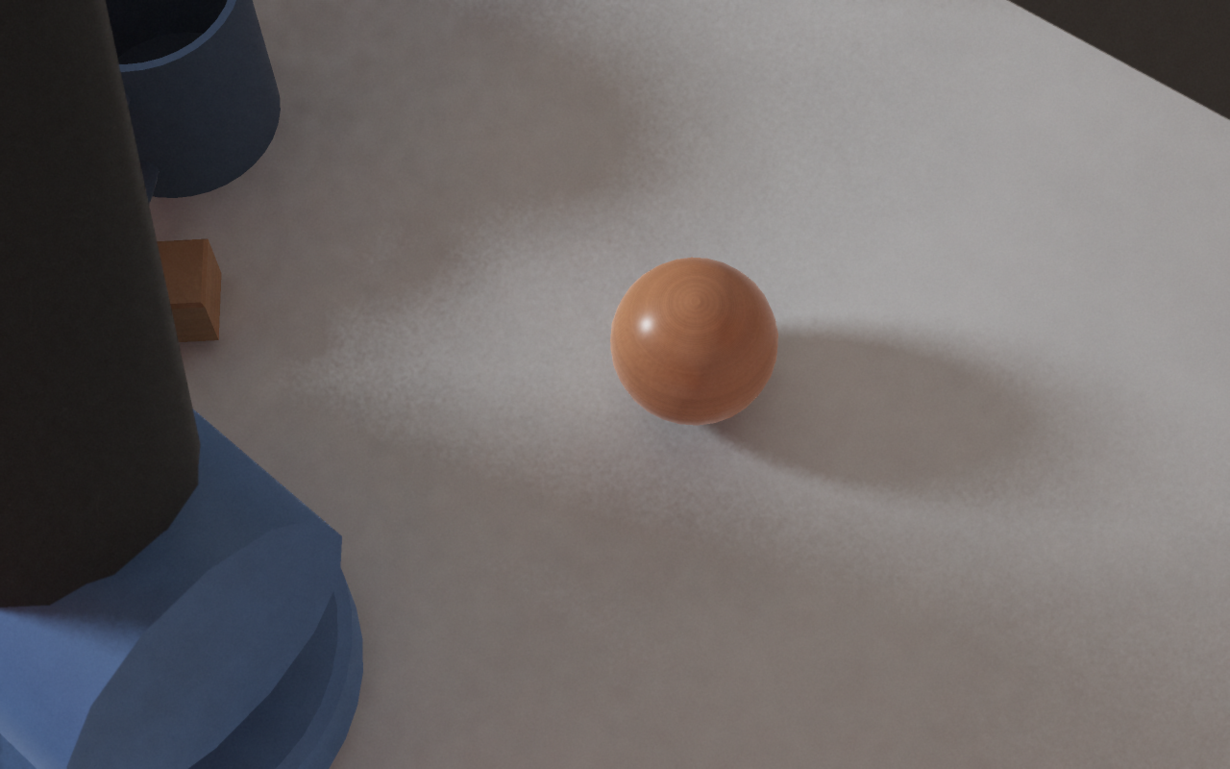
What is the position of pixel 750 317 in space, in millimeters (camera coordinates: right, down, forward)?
(45, -22, 663)

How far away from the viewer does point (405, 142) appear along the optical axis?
2.474ft

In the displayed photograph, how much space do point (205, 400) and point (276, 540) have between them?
19.2 cm

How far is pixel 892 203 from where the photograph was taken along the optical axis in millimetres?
739

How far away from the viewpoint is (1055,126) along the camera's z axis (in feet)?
2.470

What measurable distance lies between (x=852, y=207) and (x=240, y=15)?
0.229m

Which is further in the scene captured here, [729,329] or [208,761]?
[729,329]

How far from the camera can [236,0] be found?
0.686 m

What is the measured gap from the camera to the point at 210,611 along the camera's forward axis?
1.714ft

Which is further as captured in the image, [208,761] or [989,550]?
[989,550]

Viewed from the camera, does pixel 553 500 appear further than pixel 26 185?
Yes

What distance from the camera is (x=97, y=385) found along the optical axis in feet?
1.449

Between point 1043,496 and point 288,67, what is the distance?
1.063 ft

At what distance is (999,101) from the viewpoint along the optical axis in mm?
758

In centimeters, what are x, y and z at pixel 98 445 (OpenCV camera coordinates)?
(-11.7, 1.4, 45.8)

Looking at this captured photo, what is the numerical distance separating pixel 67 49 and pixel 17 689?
0.209 metres

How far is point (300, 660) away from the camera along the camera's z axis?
0.629 m
